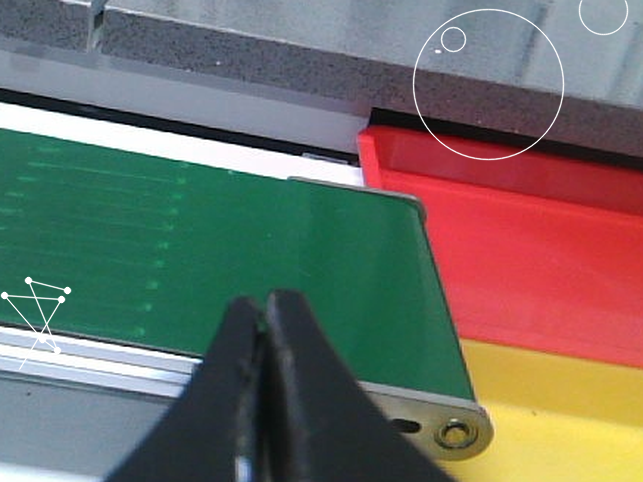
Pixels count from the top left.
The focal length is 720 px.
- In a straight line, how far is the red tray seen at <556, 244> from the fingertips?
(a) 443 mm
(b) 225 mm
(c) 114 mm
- (a)
